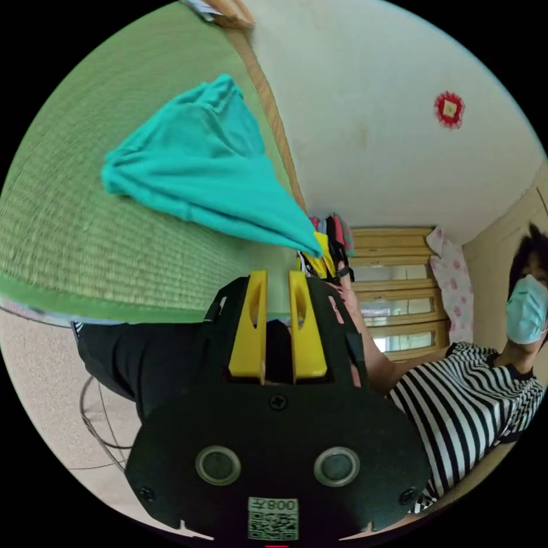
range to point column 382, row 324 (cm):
147.7
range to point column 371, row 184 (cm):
108.2
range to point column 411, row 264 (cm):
148.4
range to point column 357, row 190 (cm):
119.0
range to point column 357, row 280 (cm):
164.3
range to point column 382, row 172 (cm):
93.7
